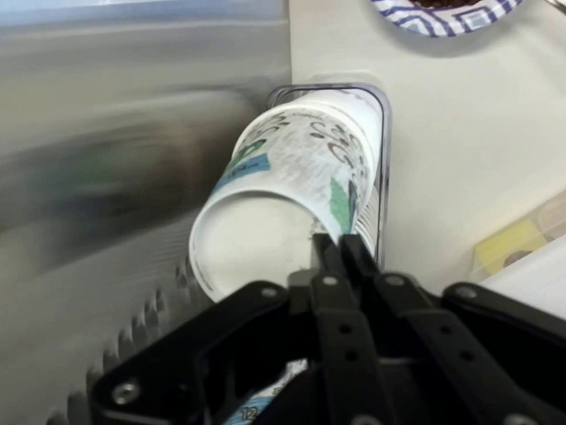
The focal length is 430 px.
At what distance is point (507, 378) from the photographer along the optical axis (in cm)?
8.2

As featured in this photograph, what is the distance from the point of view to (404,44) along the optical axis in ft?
1.386

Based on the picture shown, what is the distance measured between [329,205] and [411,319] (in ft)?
0.257

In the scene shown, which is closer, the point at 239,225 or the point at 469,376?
the point at 469,376

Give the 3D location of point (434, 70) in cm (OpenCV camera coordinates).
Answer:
(14.5, -13.6, 42.6)

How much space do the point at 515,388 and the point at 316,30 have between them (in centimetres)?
41.5

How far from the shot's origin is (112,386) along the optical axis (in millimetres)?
84

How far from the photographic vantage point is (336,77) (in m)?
0.451

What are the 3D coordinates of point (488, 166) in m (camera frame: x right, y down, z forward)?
(0.208, -0.047, 0.453)

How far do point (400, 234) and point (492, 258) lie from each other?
98mm

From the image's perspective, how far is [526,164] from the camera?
1.456 feet

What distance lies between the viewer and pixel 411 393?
8.8 centimetres

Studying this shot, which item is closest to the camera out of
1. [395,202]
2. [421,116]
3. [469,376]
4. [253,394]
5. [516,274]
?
[469,376]

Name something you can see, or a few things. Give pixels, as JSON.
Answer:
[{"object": "clear plastic holder", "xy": [386, 136]}]

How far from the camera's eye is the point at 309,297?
0.415 ft

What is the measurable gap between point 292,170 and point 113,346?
118mm

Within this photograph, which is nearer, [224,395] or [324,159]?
[224,395]

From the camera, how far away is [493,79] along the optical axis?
0.418 m
